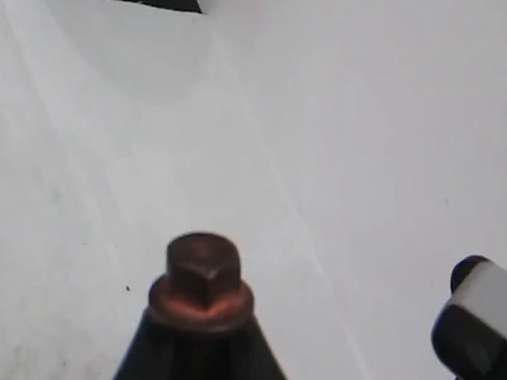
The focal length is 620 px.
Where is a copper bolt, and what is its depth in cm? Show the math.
Location: (201, 295)
Opposite edges: (200, 233), (200, 331)
Apparent size = 331 − 233 = 98 px
Real size ≈ 1.5 cm
Depth = focal length × real size ÷ apparent size = 620 × 1.5 ÷ 98 = 9.5 cm
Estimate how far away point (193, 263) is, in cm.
9.4
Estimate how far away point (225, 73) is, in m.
0.727
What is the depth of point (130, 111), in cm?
56.5
